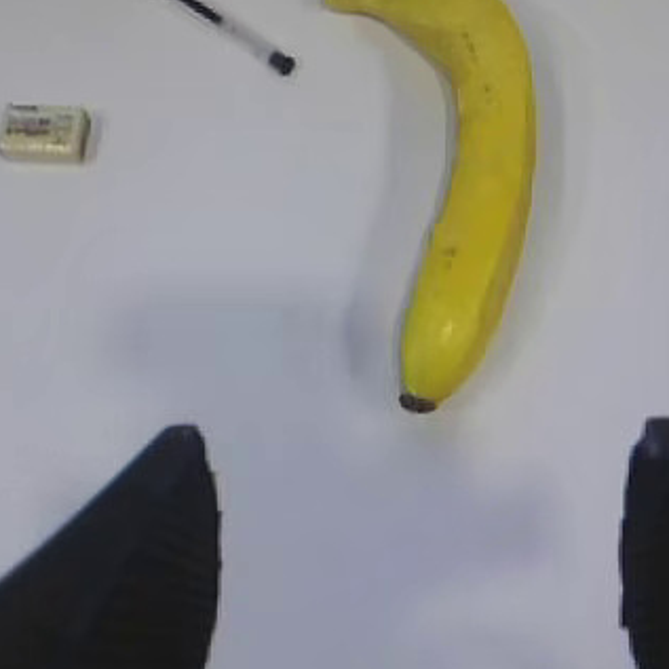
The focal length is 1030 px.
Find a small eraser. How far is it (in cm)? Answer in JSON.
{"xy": [34, 131], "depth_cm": 42.5}
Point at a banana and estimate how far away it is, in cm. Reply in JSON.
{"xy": [444, 11], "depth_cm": 42.0}
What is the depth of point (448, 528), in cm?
36.9
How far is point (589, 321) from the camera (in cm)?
39.9
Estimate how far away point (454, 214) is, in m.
0.381
